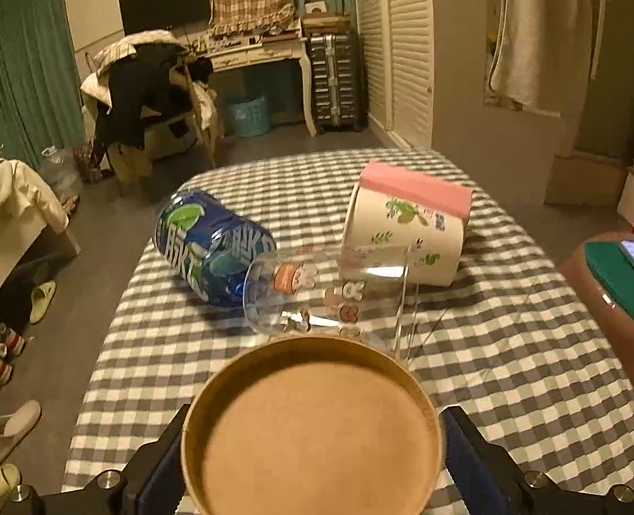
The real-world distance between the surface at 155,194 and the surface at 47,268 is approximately 2.4 feet.
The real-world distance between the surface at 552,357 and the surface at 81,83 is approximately 10.9 feet.
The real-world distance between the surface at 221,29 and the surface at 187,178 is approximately 3.6 feet.
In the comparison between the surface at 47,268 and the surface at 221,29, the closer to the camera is the surface at 47,268.
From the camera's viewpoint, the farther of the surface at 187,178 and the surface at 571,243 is the surface at 187,178.
